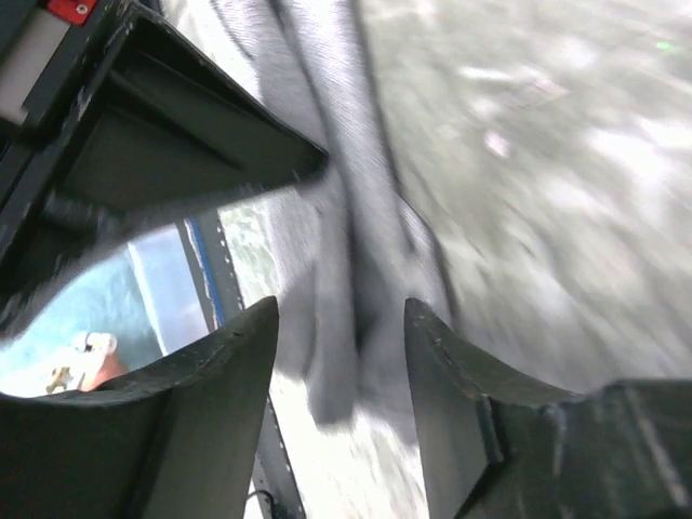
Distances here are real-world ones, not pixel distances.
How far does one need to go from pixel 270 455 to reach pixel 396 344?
265mm

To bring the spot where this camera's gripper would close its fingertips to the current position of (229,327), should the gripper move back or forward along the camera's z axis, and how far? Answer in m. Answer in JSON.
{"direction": "back", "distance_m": 0.035}

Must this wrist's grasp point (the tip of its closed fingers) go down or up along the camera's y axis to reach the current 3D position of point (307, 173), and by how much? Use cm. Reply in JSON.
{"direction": "up", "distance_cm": 5.1}

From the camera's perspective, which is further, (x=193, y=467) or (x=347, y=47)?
(x=347, y=47)

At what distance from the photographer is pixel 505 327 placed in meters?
0.133

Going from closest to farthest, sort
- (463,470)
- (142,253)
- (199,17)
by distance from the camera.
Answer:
1. (463,470)
2. (199,17)
3. (142,253)

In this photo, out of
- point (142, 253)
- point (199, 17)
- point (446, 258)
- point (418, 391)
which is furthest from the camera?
point (142, 253)

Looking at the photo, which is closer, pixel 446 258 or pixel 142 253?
pixel 446 258

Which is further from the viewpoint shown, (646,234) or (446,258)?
(446,258)

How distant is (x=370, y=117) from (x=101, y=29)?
3.39 inches

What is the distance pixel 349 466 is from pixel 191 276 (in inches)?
10.51

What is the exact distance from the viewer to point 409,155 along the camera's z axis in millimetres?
148

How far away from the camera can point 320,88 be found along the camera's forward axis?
17.0 centimetres

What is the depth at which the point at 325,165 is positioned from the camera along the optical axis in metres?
0.170

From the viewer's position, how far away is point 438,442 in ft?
0.301

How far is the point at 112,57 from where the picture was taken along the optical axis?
116mm

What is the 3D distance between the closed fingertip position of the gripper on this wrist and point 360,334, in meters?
0.039

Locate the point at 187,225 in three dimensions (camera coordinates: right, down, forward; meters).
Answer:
(-0.153, -0.029, 0.390)

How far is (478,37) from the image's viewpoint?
0.115m

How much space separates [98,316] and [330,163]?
3.156 feet

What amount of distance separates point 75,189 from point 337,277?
0.094m

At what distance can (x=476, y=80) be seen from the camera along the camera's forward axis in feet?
0.390

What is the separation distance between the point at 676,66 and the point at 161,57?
138 millimetres

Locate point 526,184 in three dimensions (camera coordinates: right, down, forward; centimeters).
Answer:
(4.7, -2.0, 11.5)

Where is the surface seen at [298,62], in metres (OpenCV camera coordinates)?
(-0.023, -0.081, 0.175)

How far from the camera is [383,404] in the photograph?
19.3cm

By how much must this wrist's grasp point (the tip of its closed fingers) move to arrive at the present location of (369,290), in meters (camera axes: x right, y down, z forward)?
(0.012, -0.005, 0.028)
